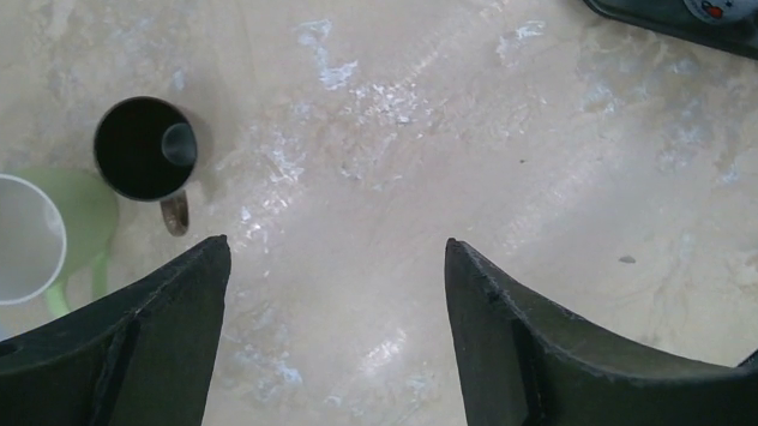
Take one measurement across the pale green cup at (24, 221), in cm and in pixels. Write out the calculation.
True size ≈ 8.5 cm
Opposite edges: (12, 304), (33, 168)
Apparent size = √((33 − 12)² + (304 − 168)²) = 138 px
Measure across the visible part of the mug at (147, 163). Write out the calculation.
True size ≈ 6.6 cm
Opposite edges: (95, 157), (193, 170)
Apparent size = √((193 − 95)² + (170 − 157)²) = 99 px
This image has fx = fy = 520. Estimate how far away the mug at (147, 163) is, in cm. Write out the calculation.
Distance from the camera = focal length × true size ÷ apparent size = 520 × 6.6 ÷ 99 = 34.7 cm
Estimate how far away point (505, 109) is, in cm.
41.9
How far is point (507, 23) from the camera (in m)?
0.413
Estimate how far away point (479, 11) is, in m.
0.411
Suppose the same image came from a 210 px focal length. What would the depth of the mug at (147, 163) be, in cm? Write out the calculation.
Distance from the camera = focal length × true size ÷ apparent size = 210 × 6.6 ÷ 99 = 14.0 cm
